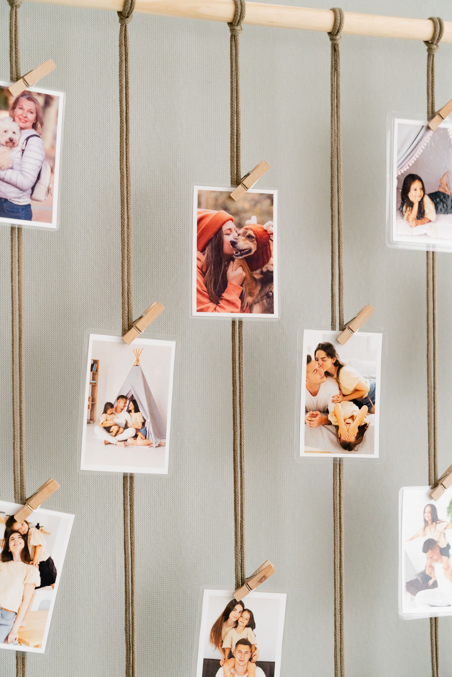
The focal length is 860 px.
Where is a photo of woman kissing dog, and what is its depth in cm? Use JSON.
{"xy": [234, 254], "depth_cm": 104.2}
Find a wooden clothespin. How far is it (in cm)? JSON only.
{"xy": [32, 77], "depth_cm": 98.0}
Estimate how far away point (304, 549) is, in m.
1.250
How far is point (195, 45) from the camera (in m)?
1.239
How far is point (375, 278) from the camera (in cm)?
129.4
